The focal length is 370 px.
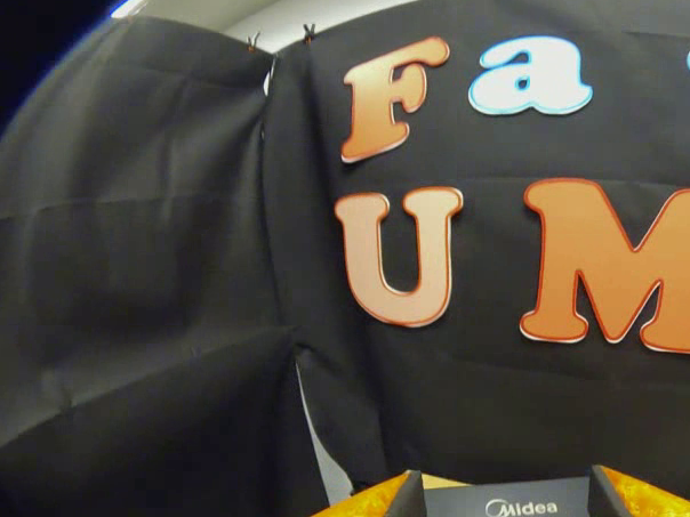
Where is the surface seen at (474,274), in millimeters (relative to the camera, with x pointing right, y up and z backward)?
(221, -29, -596)

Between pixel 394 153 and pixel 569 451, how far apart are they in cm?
75.0

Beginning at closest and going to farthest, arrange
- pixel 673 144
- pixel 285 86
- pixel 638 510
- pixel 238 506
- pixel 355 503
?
pixel 638 510 < pixel 355 503 < pixel 673 144 < pixel 238 506 < pixel 285 86

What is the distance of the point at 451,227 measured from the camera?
623mm

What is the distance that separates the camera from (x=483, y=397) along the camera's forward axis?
60.4 centimetres

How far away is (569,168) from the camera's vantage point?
18.88 inches

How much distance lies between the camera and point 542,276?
0.51 metres

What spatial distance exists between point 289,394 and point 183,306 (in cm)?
41.7

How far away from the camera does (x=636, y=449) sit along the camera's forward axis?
0.40 m

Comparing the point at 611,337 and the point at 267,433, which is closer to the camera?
the point at 611,337

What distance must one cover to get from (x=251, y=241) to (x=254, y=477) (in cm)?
67.3

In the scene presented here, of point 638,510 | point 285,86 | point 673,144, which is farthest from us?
point 285,86

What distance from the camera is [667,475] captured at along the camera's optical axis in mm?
345

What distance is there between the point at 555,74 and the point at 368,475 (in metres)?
1.30

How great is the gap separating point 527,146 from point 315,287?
0.60 m

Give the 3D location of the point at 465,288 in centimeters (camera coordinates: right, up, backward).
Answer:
(20.9, -5.8, -60.9)

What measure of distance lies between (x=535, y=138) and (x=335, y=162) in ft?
1.47

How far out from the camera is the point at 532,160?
521 millimetres

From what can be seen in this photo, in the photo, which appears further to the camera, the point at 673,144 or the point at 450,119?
the point at 450,119

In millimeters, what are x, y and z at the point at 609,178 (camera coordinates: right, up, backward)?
(376, 159, -436)

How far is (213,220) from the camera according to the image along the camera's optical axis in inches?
32.53

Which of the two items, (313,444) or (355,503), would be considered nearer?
(355,503)

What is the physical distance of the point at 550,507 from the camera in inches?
4.50
